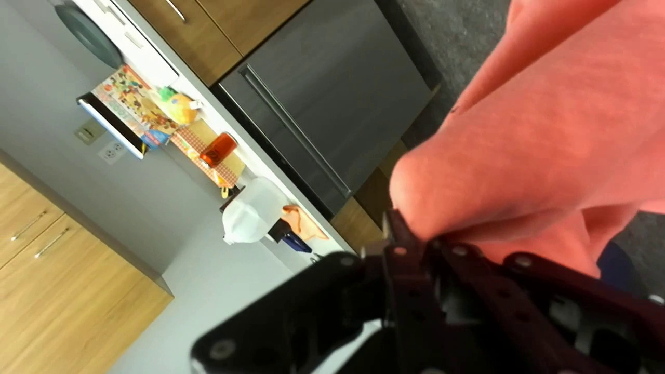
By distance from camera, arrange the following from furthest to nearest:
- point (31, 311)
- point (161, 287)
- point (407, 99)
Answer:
point (407, 99) → point (161, 287) → point (31, 311)

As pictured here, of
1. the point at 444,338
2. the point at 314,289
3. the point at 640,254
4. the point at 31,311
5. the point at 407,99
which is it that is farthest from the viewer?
the point at 640,254

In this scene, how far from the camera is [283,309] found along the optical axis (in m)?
0.098

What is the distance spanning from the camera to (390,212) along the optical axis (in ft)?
0.539

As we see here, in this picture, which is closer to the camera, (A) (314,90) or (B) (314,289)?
(B) (314,289)

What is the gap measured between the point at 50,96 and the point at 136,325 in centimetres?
101.4

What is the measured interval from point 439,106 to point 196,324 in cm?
167.9

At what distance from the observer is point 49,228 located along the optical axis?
1233 mm

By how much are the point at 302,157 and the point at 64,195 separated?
103.1 centimetres

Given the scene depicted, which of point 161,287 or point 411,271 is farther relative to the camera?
point 161,287

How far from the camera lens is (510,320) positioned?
0.288ft

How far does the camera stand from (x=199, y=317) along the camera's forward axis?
187.0 cm

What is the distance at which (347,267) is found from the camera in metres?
0.116

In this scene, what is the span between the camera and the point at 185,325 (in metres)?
1.833

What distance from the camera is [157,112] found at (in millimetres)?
1567

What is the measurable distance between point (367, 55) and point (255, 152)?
2.155 ft

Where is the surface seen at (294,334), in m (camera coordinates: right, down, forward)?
(-0.010, 0.037, 0.095)

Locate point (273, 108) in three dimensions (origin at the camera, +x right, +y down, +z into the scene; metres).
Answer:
(-0.214, -0.282, 1.357)

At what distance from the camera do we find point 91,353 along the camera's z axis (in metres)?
1.289

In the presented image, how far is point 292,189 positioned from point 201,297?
0.887 meters

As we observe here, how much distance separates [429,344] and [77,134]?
1.927 m

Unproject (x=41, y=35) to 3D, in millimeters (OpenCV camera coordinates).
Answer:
(-1200, -630, 1570)
